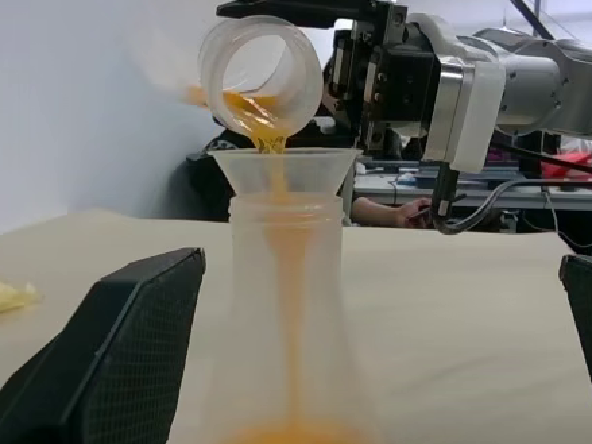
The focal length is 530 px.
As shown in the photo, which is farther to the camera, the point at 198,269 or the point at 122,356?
the point at 198,269

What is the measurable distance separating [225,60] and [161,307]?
168 mm

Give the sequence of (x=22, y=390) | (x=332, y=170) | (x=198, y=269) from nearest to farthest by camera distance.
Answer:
(x=22, y=390) < (x=198, y=269) < (x=332, y=170)

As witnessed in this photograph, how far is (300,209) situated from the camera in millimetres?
197

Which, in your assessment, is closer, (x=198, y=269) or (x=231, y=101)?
(x=198, y=269)

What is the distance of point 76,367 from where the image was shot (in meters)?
0.063

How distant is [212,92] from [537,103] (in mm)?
184

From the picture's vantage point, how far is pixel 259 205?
0.197m

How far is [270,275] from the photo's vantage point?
0.675 feet

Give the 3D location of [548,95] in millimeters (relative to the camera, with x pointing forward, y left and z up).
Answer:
(292, -144, 73)

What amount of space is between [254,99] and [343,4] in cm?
6.4

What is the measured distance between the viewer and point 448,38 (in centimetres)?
25.3

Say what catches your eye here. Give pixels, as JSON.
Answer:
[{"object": "funnel", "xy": [283, 169]}, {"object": "bottle", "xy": [283, 358]}]

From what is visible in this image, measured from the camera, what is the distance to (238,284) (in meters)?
0.212

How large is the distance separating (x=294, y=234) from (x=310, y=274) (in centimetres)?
1.9

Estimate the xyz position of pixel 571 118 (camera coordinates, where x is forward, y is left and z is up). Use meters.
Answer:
(0.307, -0.166, 0.063)

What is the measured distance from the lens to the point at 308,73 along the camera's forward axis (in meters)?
0.224

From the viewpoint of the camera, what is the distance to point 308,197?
198 mm
